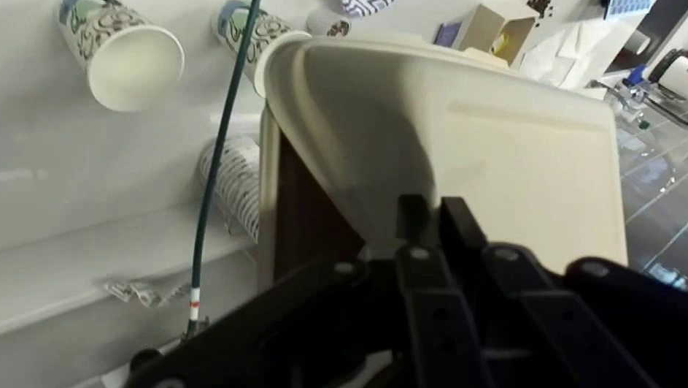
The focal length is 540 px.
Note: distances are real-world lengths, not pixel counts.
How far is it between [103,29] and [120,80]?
0.05 metres

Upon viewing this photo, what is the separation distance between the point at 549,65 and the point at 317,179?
142.1 cm

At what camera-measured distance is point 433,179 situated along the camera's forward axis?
169 mm

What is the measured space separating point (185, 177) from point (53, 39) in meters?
0.31

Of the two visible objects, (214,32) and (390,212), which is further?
(214,32)

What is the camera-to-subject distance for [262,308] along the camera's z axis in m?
0.10

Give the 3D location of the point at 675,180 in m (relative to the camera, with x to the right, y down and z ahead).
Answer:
(1.080, -0.046, 1.772)

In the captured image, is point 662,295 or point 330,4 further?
point 330,4

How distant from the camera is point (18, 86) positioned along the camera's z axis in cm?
51.9

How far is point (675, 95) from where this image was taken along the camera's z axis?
7.125 feet

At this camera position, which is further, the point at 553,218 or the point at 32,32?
the point at 32,32

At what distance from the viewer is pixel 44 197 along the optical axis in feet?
2.10

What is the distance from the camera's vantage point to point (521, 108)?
19.8cm

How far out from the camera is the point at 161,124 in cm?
68.3

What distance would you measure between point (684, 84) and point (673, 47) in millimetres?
241

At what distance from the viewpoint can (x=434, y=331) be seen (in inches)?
3.66

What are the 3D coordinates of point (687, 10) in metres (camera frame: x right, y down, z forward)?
(1.299, -0.694, 2.031)

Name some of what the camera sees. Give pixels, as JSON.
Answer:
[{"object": "cable", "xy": [232, 94]}]
